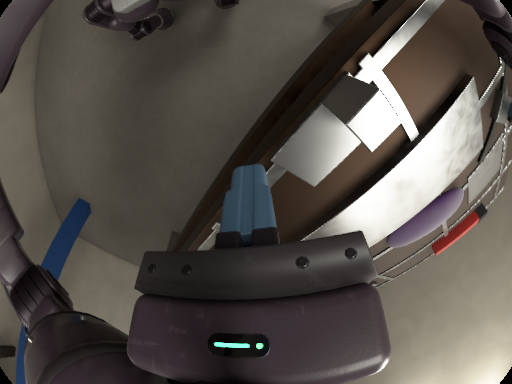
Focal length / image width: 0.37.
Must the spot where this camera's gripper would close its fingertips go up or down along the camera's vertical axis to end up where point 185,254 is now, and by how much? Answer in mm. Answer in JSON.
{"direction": "down", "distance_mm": 29}

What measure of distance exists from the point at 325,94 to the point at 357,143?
8.7 centimetres

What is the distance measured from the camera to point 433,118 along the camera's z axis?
0.197 metres

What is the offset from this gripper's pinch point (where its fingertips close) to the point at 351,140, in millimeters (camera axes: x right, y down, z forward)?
(136, -69, 102)

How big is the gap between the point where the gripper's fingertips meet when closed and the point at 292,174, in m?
0.174

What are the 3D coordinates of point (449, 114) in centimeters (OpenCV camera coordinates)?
(32.9, -13.2, 17.3)

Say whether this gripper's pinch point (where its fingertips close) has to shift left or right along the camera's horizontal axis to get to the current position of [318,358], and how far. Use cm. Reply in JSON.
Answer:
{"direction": "right", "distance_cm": 1.9}

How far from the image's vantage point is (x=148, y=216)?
1.678 meters

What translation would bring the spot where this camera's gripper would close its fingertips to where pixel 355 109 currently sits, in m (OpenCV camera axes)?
(0.092, -0.071, 0.010)

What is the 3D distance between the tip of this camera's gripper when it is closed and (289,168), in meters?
0.147

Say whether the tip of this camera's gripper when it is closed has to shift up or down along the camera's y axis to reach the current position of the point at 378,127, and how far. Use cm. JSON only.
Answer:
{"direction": "up", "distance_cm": 5.9}

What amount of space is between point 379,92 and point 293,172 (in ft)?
0.552

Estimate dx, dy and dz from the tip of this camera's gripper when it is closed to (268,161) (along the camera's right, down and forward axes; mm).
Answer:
(20, -42, 144)

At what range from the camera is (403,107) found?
0.196 metres

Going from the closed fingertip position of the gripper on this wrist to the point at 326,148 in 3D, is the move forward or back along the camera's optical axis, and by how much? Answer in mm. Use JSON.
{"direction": "forward", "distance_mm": 112}

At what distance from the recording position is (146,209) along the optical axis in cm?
160.6

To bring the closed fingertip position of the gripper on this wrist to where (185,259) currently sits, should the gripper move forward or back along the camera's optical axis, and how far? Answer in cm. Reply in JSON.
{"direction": "back", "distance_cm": 6.4}

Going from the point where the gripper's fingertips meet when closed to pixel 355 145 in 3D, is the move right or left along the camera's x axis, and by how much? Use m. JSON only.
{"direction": "right", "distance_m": 0.145}

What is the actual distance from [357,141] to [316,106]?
3.26 inches

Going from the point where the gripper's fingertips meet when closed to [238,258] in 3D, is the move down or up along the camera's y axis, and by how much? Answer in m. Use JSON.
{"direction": "down", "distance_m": 0.028}
